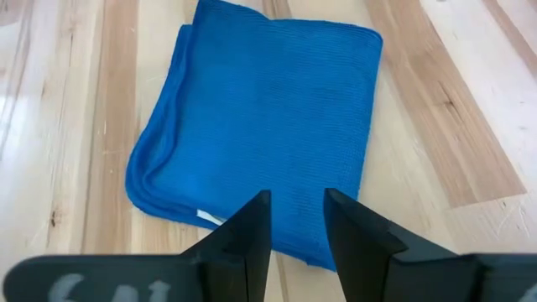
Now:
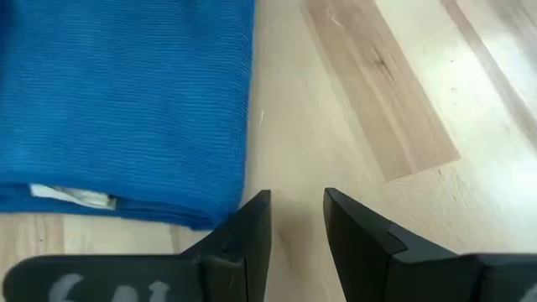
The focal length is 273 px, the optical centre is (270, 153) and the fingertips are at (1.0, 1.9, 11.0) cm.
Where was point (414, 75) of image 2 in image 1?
[483, 114]
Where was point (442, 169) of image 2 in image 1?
[507, 200]
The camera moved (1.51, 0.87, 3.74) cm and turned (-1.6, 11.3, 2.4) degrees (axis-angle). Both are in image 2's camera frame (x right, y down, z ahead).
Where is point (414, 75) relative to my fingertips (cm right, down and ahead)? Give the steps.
Match in image 1: (483, 114)
Lens distortion: small
Corrected for the turn = (483, 114) rotated by (1.6, -11.3, -2.4) degrees = (406, 104)
Parallax in y = 104 - 75 = 29 px
Pixels from centre = 104 - 153 = -49 px
Depth = (focal length · move down - pixels from centre · move ahead) / parallax = (273 · 0.87 - (-49) · 3.74) / 29 = (237.51 - (-183.26)) / 29 = 420.77 / 29 = 14.5 cm
Right of the camera = (x - centre x) · depth / focal length = (414 - 270) · 14.5 / 273 = 7.6 cm
Down from the camera = (y - centre y) · depth / focal length = (75 - 153) · 14.5 / 273 = -4.1 cm
From the fingertips = (right, down, depth) - fingertips = (7.6, -4.1, 14.5) - (1.0, 1.9, 11.0) = (6.6, -6.0, 3.5) cm
Between the fingers? no
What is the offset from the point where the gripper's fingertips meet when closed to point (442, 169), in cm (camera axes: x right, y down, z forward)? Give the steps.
Match in image 1: (507, 200)
Lens distortion: small, but the parallax is too slight for a reliable depth
Depth by eye ≈ 12.1 cm
Right of the camera = (x - centre x) · depth / focal length = (442 - 270) · 12.1 / 273 = 7.6 cm
Down from the camera = (y - centre y) · depth / focal length = (169 - 153) · 12.1 / 273 = 0.7 cm
From the fingertips = (right, down, depth) - fingertips = (7.6, 0.7, 12.1) - (1.0, 1.9, 11.0) = (6.6, -1.2, 1.1) cm
Between the fingers? no
